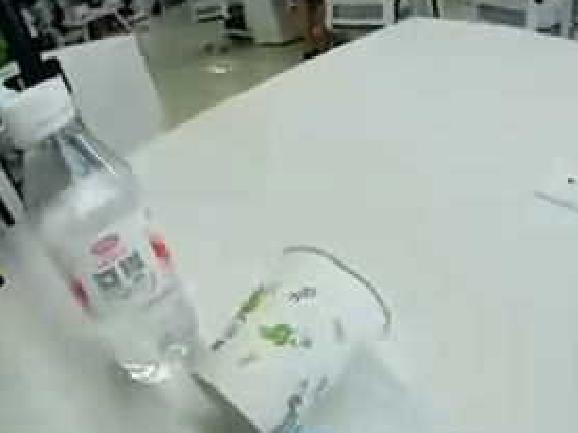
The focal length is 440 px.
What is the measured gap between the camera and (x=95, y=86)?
174.1cm

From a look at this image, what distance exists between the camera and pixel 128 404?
0.230 meters

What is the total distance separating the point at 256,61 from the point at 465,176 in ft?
11.778

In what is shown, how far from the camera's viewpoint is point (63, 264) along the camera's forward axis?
0.606ft

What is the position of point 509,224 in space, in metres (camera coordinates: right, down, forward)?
(0.170, 0.002, 0.308)

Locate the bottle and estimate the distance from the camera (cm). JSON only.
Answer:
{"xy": [103, 247], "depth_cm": 18.3}

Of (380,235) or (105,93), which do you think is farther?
(105,93)

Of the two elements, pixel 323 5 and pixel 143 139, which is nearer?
pixel 143 139

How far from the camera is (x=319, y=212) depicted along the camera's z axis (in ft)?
1.179

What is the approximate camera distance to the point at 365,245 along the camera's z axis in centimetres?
31.6

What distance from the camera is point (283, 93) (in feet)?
2.052

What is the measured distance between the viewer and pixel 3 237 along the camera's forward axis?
1.439 feet

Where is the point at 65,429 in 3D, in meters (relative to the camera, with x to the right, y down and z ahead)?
(-0.129, 0.128, 0.216)

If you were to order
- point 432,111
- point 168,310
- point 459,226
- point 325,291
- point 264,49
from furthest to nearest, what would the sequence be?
point 264,49, point 432,111, point 459,226, point 168,310, point 325,291

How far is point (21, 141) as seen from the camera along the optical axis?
0.160 m

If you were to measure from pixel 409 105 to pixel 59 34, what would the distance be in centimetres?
532.3

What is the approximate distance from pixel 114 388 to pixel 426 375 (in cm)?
18.5

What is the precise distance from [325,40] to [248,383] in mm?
3471

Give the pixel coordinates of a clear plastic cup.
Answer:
(292, 329)
